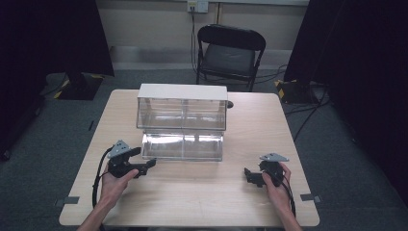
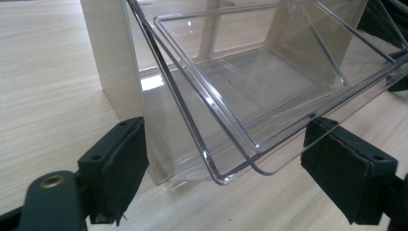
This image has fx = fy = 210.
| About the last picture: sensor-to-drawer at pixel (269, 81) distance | 27.5 centimetres |
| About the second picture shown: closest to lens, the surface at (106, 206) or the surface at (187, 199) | The surface at (106, 206) |
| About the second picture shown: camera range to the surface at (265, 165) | 18.9 centimetres |
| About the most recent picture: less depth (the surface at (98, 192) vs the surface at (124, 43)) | The surface at (98, 192) |
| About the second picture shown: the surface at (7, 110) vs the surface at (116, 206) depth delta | 11.6 centimetres |
